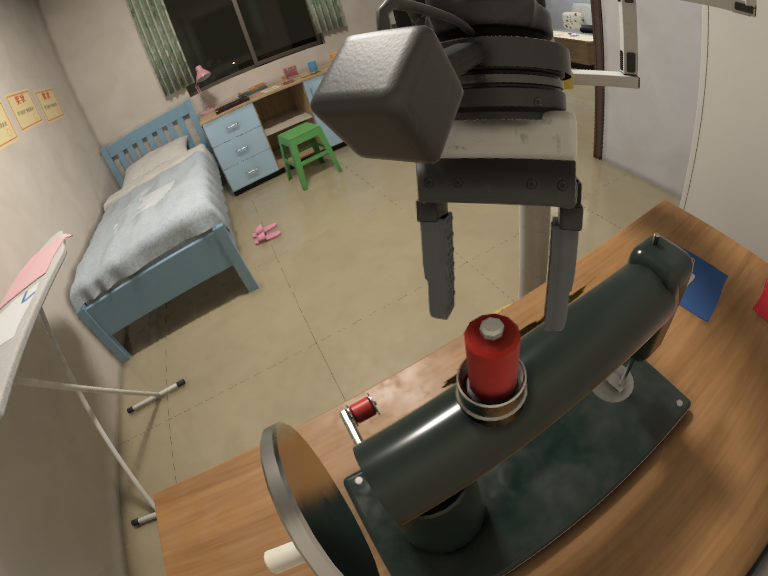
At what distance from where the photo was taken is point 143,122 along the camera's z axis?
107.88 inches

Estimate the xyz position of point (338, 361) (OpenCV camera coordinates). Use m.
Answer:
(-0.187, 0.302, 1.512)

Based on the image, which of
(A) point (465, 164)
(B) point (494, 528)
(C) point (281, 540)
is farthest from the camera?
(C) point (281, 540)

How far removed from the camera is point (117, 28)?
2.129 meters

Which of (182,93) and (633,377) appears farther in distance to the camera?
(182,93)

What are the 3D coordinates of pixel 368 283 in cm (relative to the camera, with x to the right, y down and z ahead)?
(-7.5, -2.2, 182.0)

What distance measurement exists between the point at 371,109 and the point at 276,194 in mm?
3026

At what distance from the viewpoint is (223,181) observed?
338.6cm

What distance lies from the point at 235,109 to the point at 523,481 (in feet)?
10.158

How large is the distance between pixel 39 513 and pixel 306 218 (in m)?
2.219

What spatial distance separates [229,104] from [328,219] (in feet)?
4.831

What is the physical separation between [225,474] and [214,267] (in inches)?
62.11

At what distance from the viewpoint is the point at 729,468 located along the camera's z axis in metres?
0.272

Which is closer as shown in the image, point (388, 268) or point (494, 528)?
point (494, 528)

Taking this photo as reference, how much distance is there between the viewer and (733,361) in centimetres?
36.1

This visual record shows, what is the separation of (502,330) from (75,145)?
11.087 ft

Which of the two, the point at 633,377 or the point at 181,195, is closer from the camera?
the point at 633,377

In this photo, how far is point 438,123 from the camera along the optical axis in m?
0.074

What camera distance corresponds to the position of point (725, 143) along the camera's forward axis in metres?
0.620

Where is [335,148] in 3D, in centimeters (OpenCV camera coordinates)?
(-44.6, -128.2, 326.7)

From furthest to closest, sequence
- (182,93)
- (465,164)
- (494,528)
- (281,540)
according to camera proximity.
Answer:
1. (182,93)
2. (281,540)
3. (494,528)
4. (465,164)

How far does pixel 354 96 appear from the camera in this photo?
65 mm

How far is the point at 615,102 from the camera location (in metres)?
1.846
